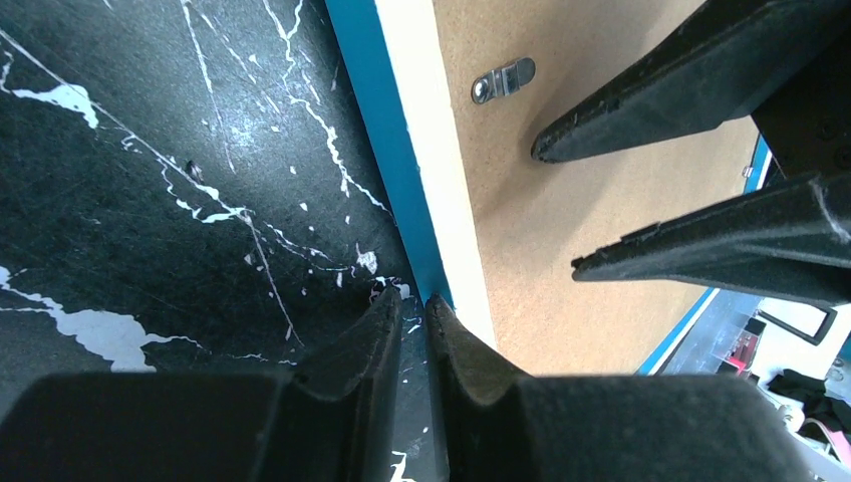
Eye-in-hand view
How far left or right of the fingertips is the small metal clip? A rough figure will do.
Right 1 in
